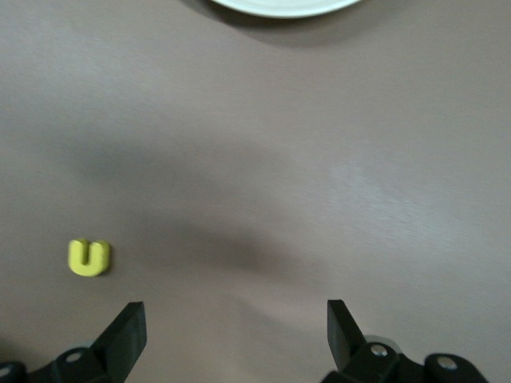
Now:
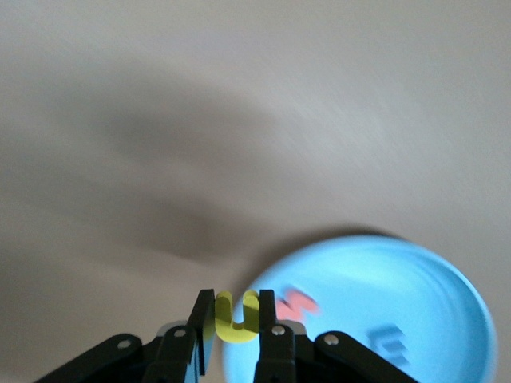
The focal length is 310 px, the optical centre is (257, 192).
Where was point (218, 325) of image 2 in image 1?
moved
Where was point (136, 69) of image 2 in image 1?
[414, 300]
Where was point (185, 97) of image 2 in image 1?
[458, 329]
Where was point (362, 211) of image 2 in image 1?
out of view
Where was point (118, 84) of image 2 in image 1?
[394, 313]
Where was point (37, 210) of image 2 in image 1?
out of view
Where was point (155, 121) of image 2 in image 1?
[424, 349]
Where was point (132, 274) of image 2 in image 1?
out of view
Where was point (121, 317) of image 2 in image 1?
out of view
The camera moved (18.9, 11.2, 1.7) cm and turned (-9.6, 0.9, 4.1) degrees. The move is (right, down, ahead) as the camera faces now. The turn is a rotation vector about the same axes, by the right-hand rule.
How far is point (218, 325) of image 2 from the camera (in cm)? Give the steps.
In image 1: it moved, so can't triangulate
Estimated depth ~ 14.7 cm
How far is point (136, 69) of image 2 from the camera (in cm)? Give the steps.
In image 1: (414, 300)
Lens distortion: small
With the camera's turn undone = (414, 300) rotated by (9.6, -0.9, -4.1) degrees = (407, 233)
Disparity in x = 407 - 136 = 271 px
Pixels from centre = 407 - 257 = 150 px
Depth = (focal length * move right - pixels from centre * move ahead) / disparity = (310 * 18.9 - 150 * 1.7) / 271 = (5859 - 255) / 271 = 5604 / 271 = 20.7 cm
